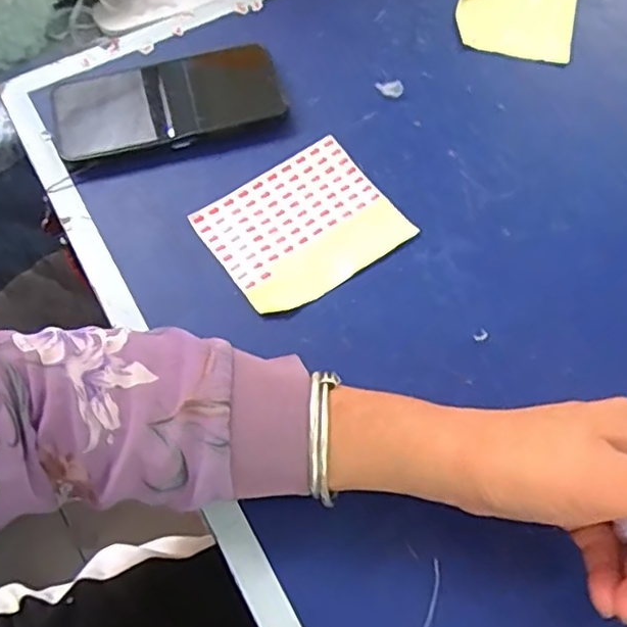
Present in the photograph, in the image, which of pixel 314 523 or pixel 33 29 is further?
pixel 33 29

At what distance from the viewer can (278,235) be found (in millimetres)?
429

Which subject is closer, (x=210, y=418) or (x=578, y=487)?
(x=578, y=487)

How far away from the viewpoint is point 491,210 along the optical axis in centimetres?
44.2

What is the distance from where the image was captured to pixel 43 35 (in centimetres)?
52.7

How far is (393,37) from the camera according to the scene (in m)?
0.508

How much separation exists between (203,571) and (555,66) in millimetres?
457

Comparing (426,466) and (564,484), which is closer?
(564,484)

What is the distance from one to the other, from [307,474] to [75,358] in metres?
0.129

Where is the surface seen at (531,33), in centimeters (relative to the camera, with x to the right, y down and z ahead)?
(17.3, -22.3, 51.5)

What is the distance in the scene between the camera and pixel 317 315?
0.400m

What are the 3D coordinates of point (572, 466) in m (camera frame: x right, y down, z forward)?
(0.107, 0.063, 0.267)

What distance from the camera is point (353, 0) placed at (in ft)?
1.721

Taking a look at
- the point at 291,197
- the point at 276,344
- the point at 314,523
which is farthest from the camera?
the point at 291,197

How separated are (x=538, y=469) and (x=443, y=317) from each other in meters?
0.143

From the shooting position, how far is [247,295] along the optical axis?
405 mm

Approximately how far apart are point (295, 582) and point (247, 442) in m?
0.083

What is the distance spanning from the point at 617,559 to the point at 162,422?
8.73 inches

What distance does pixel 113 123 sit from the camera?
0.490m

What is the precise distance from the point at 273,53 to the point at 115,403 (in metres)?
0.319

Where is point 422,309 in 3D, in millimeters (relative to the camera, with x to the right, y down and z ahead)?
(68, -2, 402)

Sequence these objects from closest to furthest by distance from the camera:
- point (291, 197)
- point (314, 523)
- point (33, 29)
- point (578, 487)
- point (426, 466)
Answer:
point (578, 487), point (426, 466), point (314, 523), point (291, 197), point (33, 29)

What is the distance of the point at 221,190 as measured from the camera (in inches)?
17.29
